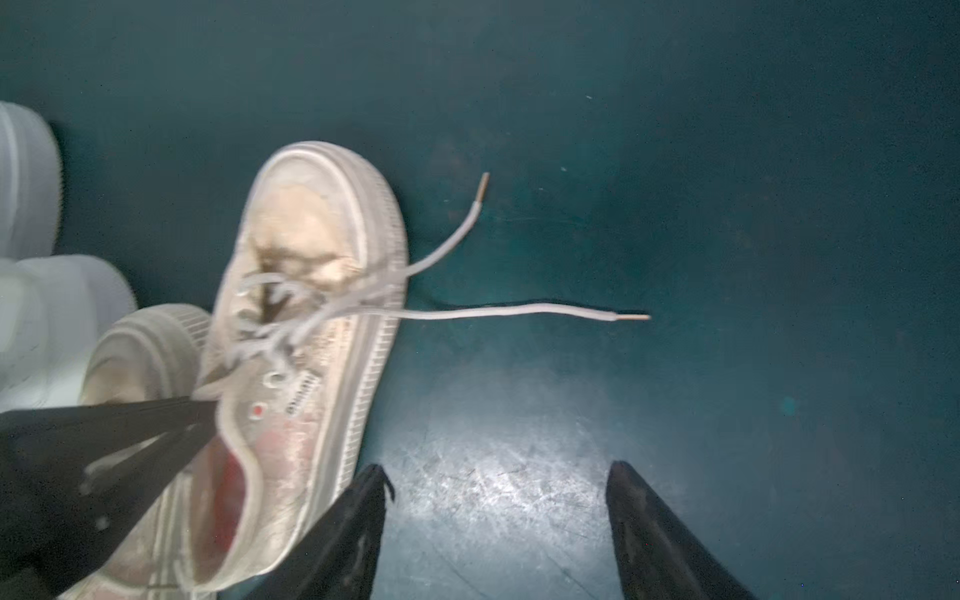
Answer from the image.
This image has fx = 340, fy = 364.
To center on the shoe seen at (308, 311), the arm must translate left.
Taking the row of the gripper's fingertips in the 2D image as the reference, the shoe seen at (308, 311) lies above it.
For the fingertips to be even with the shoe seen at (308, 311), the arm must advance 11.0 cm.
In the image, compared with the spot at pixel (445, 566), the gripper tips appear higher.
